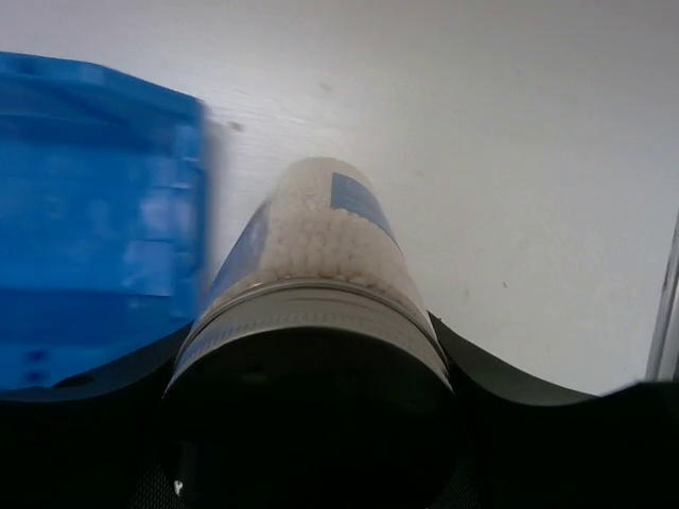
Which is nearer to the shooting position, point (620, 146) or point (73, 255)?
point (73, 255)

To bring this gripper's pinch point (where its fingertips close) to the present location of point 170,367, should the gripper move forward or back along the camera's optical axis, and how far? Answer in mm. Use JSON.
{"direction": "back", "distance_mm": 63}

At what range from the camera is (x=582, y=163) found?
1.167 feet

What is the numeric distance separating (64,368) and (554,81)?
0.404 m

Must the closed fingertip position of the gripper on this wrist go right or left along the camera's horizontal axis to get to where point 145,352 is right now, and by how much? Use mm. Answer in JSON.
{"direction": "left", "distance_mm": 37}

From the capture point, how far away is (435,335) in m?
0.110

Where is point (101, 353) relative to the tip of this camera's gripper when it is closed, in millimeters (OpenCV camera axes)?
(-120, 32, 68)

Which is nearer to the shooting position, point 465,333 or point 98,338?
point 98,338

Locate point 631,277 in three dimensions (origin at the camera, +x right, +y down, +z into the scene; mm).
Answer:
(267, 15, 376)

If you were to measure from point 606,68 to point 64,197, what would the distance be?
44.7cm

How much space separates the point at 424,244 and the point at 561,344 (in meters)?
0.161

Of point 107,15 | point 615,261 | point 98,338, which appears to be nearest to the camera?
point 98,338

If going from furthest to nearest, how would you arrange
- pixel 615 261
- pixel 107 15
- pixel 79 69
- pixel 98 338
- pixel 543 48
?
pixel 615 261 > pixel 543 48 > pixel 107 15 > pixel 98 338 > pixel 79 69

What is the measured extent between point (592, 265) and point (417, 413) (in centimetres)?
36.2

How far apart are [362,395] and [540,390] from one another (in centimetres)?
3.1

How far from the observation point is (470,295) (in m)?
0.357

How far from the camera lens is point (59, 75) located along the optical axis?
0.197 metres

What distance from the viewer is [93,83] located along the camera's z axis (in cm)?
19.9

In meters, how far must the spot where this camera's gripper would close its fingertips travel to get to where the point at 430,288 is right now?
0.219

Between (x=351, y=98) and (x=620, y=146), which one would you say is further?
(x=620, y=146)

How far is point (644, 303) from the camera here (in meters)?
0.381

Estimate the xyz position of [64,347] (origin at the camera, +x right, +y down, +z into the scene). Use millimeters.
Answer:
(-144, 45, 214)

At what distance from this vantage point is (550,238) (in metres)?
0.360

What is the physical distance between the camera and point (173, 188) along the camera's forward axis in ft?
1.027

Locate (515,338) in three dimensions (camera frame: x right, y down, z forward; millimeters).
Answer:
(156, 69, 368)

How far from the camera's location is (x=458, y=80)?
0.332 metres

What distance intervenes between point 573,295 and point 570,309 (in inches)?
0.50
